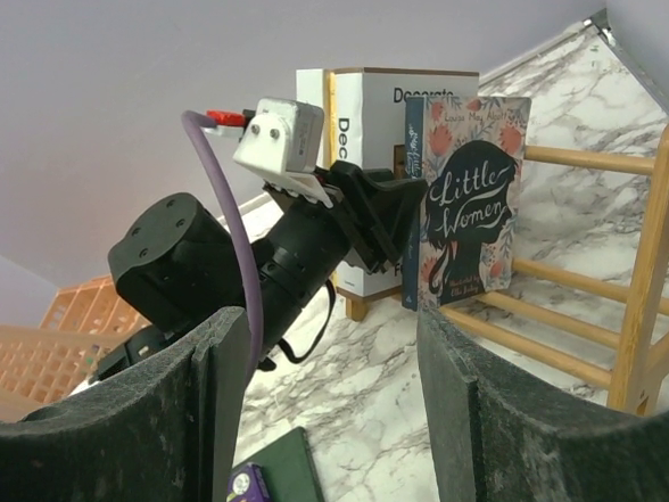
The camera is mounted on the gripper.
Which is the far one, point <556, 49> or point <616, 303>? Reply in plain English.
In this photo, of point <556, 49> and point <616, 303>, the more distant one is point <556, 49>.

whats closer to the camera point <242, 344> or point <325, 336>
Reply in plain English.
Out of point <242, 344> and point <325, 336>, closest to the camera is point <242, 344>.

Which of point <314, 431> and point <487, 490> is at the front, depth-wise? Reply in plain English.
Out of point <314, 431> and point <487, 490>, closest to the camera is point <487, 490>.

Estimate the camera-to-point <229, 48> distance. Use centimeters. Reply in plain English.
From where the picture was taken, point <229, 48> is about 74.8 centimetres away.

